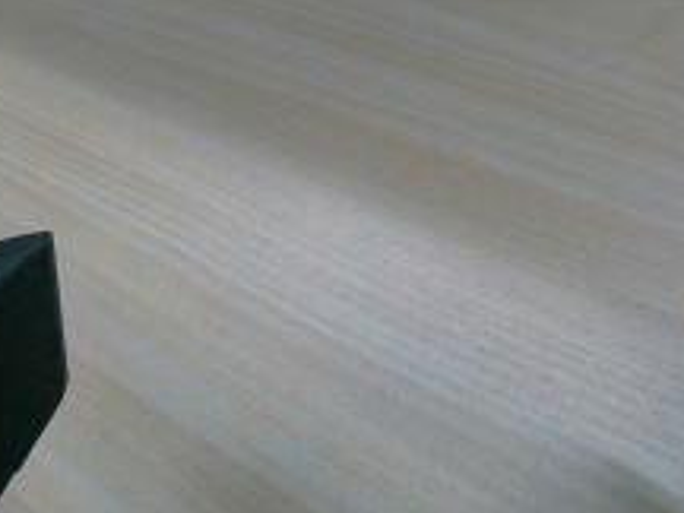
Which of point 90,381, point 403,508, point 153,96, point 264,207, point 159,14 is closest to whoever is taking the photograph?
point 403,508

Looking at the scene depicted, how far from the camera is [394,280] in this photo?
13.9cm

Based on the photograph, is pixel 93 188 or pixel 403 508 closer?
pixel 403 508

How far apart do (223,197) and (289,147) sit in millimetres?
21

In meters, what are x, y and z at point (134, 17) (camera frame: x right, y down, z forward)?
(-0.064, -0.074, 0.206)

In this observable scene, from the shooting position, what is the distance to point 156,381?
13.2 centimetres

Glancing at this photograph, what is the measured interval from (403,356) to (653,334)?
45 mm

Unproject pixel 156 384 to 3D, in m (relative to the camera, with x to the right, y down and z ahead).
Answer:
(-0.035, 0.024, 0.131)

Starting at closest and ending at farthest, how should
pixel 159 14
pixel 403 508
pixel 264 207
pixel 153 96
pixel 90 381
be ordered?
pixel 403 508 < pixel 90 381 < pixel 264 207 < pixel 153 96 < pixel 159 14

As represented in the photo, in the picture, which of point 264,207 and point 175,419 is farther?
point 264,207

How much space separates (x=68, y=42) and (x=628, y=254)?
16.7cm

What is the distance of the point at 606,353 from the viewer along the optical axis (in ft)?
0.410

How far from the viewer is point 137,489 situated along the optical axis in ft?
0.394

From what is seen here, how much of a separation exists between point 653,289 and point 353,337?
2.25 inches

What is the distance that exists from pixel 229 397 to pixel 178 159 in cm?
6.6

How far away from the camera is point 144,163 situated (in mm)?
168

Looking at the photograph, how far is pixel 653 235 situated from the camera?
0.453ft

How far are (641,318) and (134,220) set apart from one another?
108mm

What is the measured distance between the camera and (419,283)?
0.453ft

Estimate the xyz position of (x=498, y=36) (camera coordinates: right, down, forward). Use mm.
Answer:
(41, -58, 179)

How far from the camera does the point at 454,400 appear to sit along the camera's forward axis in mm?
123

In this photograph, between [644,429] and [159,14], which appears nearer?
[644,429]

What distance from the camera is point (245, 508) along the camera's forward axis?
11.6 centimetres
